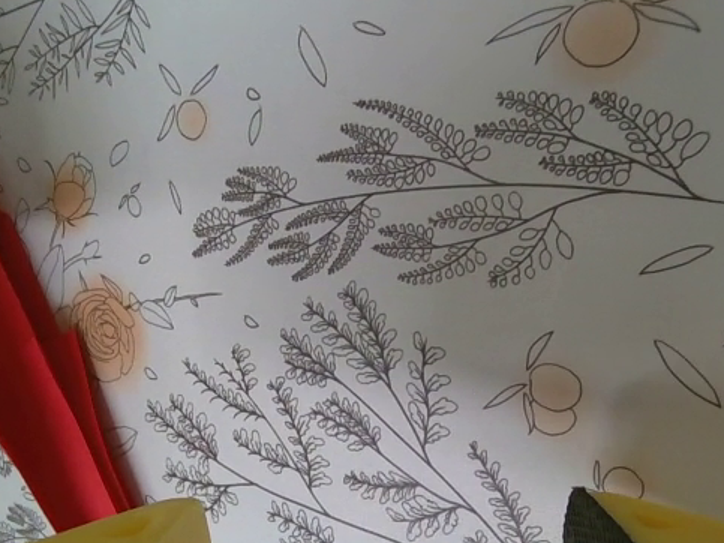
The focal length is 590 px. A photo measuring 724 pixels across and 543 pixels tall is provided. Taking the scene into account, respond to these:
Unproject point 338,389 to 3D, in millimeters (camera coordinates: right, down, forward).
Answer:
(-5, 25, 126)

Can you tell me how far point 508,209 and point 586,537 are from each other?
5.5 centimetres

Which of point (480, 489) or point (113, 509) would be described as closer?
point (480, 489)

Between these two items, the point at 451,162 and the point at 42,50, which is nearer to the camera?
the point at 451,162

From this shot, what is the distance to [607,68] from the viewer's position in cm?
9.5

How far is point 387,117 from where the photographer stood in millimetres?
115

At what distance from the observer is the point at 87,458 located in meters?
0.162

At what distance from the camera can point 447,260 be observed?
11.1cm

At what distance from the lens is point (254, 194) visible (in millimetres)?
132

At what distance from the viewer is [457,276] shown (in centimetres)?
11.0

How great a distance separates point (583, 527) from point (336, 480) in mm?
60

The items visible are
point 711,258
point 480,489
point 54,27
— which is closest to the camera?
point 711,258

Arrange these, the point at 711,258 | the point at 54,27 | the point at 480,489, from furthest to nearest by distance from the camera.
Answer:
the point at 54,27, the point at 480,489, the point at 711,258

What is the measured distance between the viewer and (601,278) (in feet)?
0.321

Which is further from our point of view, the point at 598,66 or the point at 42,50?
the point at 42,50

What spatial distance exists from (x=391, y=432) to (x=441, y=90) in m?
0.068

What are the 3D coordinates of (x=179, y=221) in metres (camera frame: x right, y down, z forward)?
(-0.044, -0.012, 0.144)

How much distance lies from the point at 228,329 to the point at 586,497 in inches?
3.45

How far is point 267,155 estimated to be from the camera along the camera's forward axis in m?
0.129

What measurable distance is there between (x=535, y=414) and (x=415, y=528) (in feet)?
0.122

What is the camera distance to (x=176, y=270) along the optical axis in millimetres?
145

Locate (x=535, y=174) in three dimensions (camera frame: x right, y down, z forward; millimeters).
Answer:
(30, -17, 102)
